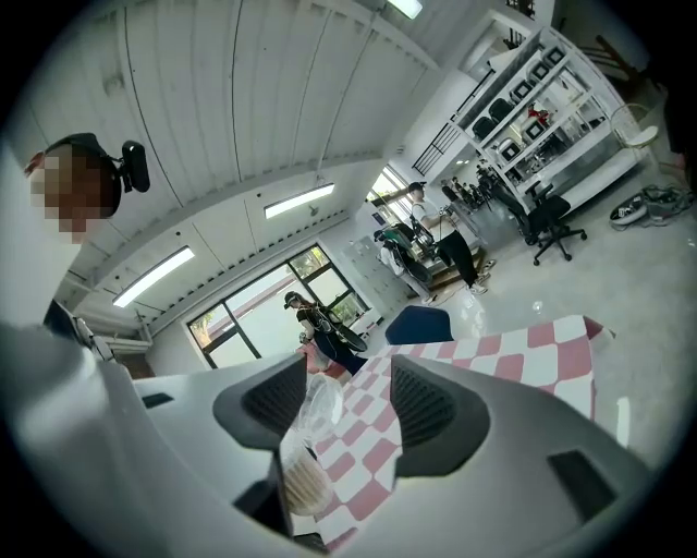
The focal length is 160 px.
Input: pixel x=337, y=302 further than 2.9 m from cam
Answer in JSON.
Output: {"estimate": true}
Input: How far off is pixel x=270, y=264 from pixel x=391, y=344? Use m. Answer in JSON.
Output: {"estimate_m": 3.37}
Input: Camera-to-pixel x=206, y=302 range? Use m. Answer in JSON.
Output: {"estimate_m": 2.68}
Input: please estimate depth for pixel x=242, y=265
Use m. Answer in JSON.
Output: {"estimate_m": 3.07}
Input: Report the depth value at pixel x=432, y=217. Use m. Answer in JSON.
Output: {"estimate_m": 1.97}
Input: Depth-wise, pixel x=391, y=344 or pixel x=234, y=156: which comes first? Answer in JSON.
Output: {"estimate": "pixel x=391, y=344"}
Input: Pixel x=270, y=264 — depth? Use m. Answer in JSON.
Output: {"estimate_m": 3.48}
